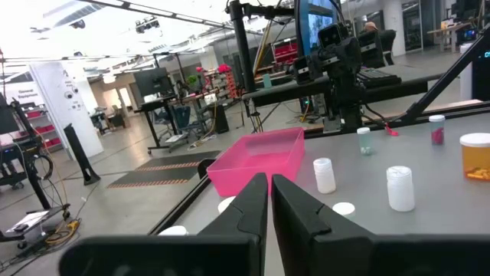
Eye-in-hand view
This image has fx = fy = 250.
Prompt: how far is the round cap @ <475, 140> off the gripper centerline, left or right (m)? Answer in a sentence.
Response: The lateral offset of the round cap @ <475, 140> from the gripper fingertips is 0.286 m right.

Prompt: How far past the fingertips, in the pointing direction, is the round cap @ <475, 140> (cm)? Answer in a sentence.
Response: The axial distance from the jaws to the round cap @ <475, 140> is 20.4 cm.

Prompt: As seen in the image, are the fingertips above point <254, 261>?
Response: Yes.

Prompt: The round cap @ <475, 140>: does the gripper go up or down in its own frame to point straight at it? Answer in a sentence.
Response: In the gripper's own frame, pointing straight at the round cap @ <475, 140> requires the gripper to move down.

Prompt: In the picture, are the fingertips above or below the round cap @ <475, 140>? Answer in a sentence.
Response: In the picture, the fingertips are below the round cap @ <475, 140>.

